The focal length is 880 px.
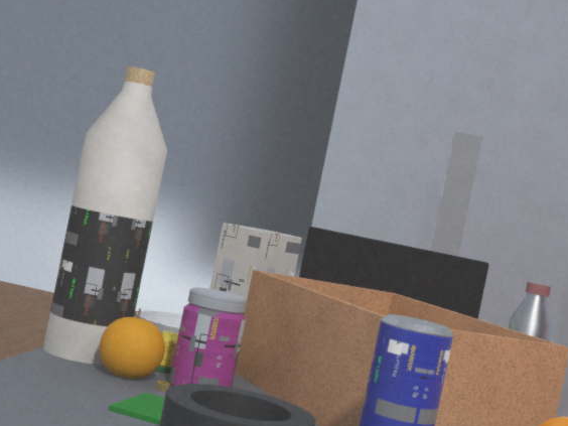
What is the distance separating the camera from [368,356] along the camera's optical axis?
2.557 ft

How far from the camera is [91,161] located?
2.967 ft

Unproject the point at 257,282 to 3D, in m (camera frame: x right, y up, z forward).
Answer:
(-0.030, -0.079, 1.000)

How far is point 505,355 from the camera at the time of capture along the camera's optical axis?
804 mm

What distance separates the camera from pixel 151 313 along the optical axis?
1.091m

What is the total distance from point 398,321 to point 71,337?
1.348 ft

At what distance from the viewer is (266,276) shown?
0.983 meters

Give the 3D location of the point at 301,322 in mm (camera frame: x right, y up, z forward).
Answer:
(18, -112, 894)

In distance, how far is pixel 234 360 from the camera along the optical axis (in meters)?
0.859

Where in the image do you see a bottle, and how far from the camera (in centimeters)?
(108, 223), 89.7 centimeters

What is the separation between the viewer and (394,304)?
1089mm

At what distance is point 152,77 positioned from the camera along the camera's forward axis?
36.83 inches

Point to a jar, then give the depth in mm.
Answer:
(208,338), 841 mm
